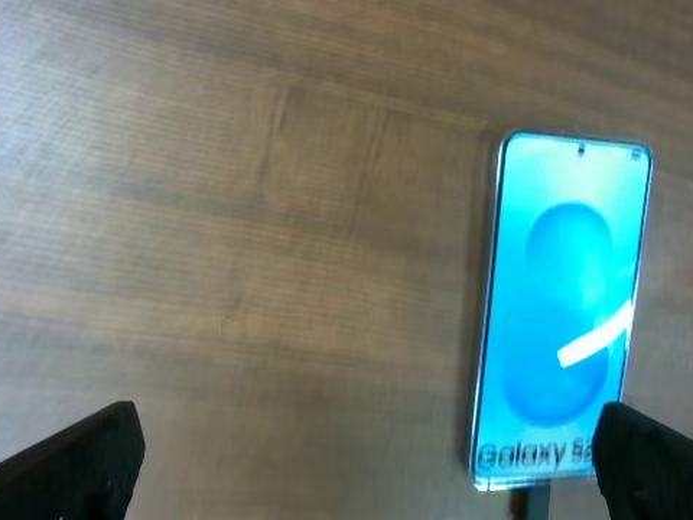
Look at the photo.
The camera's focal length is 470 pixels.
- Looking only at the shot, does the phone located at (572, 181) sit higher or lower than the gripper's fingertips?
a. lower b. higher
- b
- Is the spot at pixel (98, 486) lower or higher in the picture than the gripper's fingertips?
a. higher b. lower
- b
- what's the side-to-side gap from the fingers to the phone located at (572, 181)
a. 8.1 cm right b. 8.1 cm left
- a
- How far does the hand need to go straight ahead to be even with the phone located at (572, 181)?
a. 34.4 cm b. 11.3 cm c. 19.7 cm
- b
